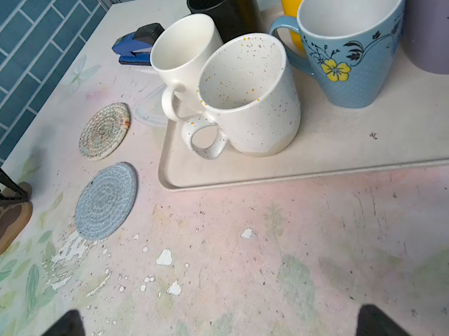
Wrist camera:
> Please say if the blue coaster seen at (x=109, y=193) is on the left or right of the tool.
Left
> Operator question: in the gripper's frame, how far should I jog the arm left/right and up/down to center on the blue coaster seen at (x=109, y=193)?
14.7 cm left, then 13.7 cm down
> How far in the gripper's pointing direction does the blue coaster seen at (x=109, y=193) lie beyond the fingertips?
28.0 cm
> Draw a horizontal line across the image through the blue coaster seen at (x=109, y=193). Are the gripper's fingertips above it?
No
